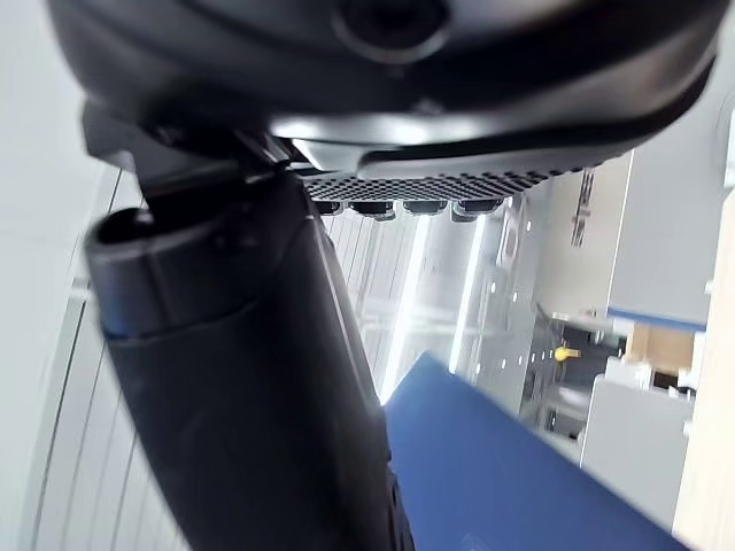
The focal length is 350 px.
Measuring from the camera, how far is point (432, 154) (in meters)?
0.060

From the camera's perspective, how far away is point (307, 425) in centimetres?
4.9

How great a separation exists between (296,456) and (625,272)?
1396 millimetres

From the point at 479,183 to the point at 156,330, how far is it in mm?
66

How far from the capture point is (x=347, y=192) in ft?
0.288

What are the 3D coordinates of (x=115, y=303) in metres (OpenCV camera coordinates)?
(-0.031, 0.003, 0.041)

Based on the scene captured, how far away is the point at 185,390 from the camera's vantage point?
4.3 cm

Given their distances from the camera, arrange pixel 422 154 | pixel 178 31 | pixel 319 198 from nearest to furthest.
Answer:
pixel 178 31 → pixel 422 154 → pixel 319 198

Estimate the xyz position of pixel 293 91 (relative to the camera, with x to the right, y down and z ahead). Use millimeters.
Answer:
(-11, -25, 46)

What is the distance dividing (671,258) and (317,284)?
1.413 metres

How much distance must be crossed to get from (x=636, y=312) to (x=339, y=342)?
4.514 feet

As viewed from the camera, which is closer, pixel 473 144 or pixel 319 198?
pixel 473 144

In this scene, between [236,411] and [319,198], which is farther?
[319,198]

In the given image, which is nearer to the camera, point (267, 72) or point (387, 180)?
point (267, 72)

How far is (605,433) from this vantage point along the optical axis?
1106 millimetres

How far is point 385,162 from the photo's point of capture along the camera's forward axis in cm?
6.4

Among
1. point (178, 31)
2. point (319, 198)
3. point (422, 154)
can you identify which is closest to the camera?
point (178, 31)

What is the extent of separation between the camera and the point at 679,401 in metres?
1.029

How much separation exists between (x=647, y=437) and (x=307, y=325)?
1394 millimetres

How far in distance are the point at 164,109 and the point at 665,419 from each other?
141.7 centimetres

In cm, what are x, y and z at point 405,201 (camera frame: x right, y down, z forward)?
(0.9, -2.3, 10.1)

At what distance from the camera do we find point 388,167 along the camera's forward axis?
0.066 m

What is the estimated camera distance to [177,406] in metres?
0.043
